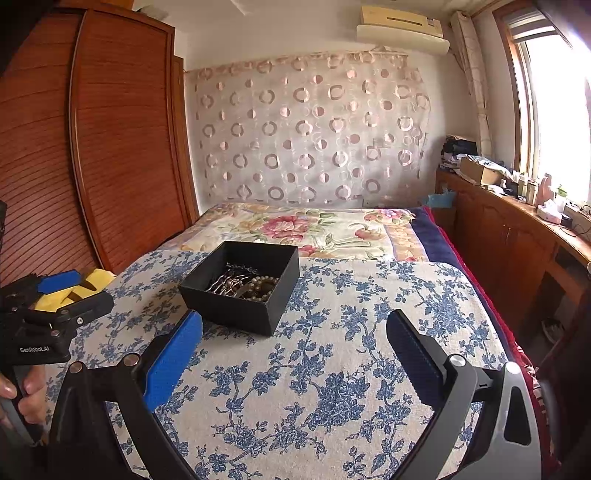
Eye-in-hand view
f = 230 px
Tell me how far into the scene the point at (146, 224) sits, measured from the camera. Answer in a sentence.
From where the picture was taken, the point at (146, 224) is about 102.3 cm away.
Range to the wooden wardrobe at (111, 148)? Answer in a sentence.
In this image, the depth of the wooden wardrobe at (111, 148) is roughly 70.4 cm.
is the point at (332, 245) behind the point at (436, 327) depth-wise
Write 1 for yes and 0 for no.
1
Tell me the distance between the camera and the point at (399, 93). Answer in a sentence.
In this image, the depth of the point at (399, 93) is roughly 153.6 cm.
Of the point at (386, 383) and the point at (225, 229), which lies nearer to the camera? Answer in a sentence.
Measured from the camera, the closer of the point at (386, 383) and the point at (225, 229) is the point at (386, 383).
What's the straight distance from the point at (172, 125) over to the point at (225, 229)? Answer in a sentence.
The actual distance between the point at (172, 125) and the point at (225, 229) is close to 75.7 cm.
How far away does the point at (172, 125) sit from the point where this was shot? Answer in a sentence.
Seen from the camera, the point at (172, 125) lies at a depth of 109.7 cm.
